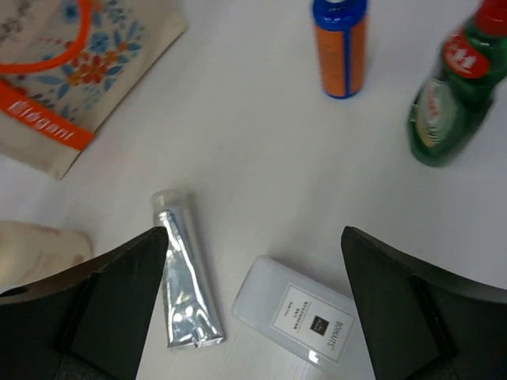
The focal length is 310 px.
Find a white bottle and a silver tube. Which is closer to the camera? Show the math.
White bottle: pixel (298, 313), depth ≈ 31.6 cm
Silver tube: pixel (192, 321), depth ≈ 37.5 cm
Compare the depths: 31.6 < 37.5
Closer: white bottle
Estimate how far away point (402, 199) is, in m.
0.361
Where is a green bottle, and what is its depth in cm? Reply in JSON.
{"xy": [453, 102], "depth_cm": 25.5}
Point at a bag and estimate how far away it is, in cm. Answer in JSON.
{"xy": [74, 55], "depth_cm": 42.6}
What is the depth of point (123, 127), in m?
0.505
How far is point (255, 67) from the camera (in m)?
0.468
